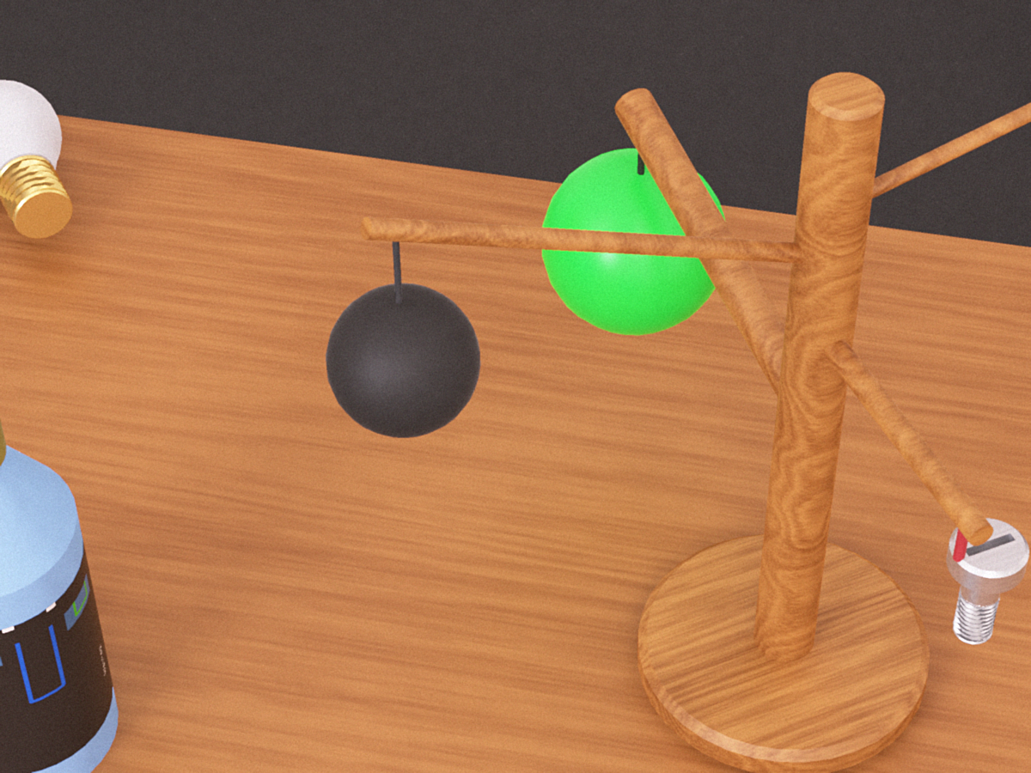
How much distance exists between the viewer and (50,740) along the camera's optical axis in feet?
2.58

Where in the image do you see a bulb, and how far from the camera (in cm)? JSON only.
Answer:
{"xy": [31, 162], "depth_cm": 98.5}

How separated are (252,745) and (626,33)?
4.875ft

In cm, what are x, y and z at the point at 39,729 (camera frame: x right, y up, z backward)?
(-15.6, -11.2, -78.0)

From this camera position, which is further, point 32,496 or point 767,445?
point 767,445

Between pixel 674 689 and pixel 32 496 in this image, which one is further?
pixel 674 689

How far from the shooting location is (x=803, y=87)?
216.1 centimetres

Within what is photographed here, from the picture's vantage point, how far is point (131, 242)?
100.3cm

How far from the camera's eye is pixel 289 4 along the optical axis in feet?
7.40

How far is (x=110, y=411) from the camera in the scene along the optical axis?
93.2 cm

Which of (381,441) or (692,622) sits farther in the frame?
(381,441)

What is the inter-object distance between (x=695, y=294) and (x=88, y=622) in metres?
0.24

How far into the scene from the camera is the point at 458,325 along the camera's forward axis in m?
0.65

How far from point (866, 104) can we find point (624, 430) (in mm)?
288

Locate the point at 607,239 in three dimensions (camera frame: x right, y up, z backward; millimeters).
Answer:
(26, 41, -659)

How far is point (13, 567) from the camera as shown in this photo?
731 millimetres

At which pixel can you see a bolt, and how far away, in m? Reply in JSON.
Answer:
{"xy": [985, 579], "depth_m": 0.679}

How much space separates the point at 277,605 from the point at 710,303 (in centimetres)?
23.0

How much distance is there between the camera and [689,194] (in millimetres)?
788
